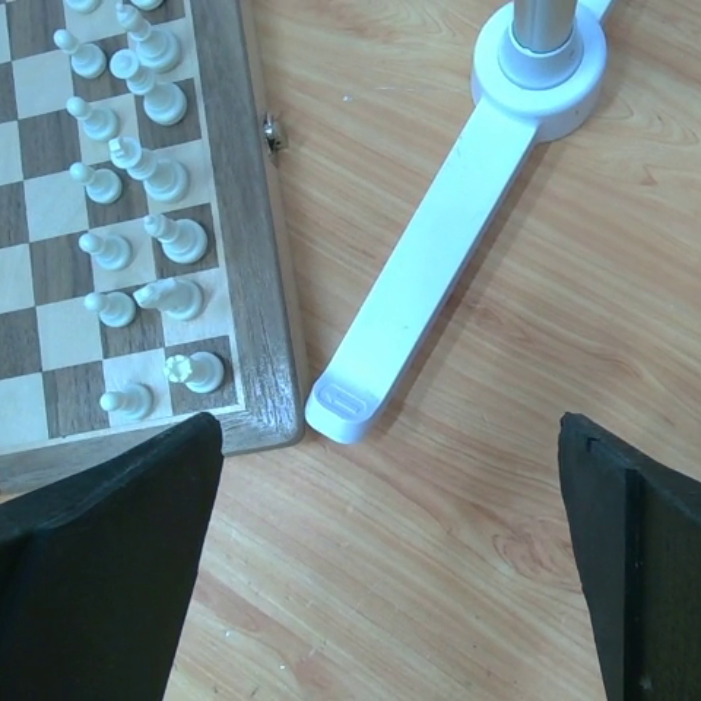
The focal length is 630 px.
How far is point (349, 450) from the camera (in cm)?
29.0
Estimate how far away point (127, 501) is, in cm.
10.0
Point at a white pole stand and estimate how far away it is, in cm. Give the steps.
Location: (533, 88)
Opposite edges: (363, 437), (544, 54)
Size in pixels = √((544 - 363)² + (437 - 54)²) = 424 px
True size ≈ 17.5 cm
Depth = focal length × true size / size in pixels = 630 × 17.5 / 424 = 26.0 cm
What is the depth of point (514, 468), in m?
0.28
